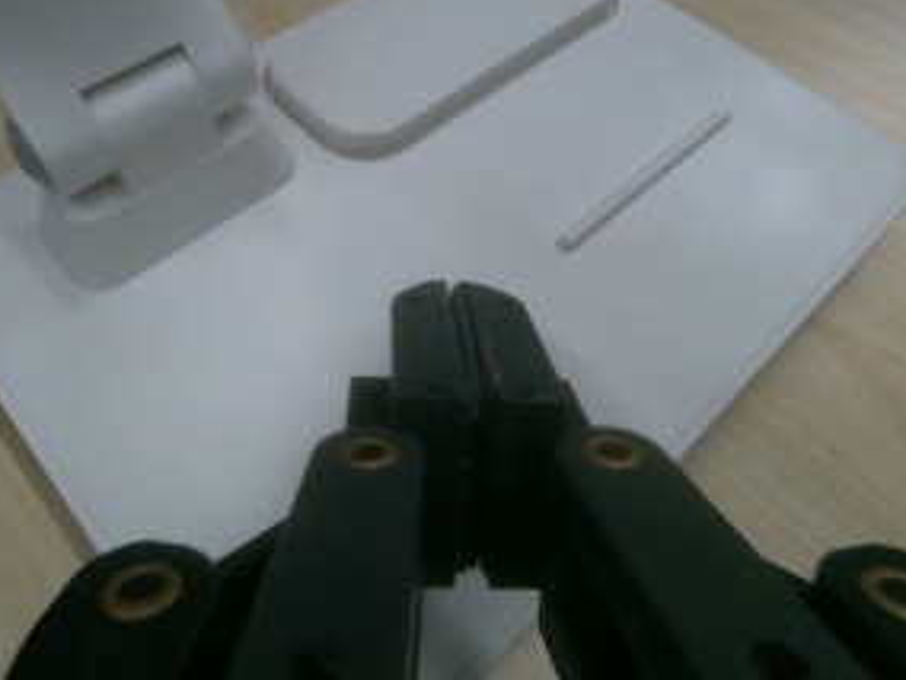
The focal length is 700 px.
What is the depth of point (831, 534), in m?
0.116
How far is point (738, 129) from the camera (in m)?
0.149
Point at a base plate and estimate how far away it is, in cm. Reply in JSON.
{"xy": [167, 381], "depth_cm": 11.4}
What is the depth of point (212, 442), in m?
0.109
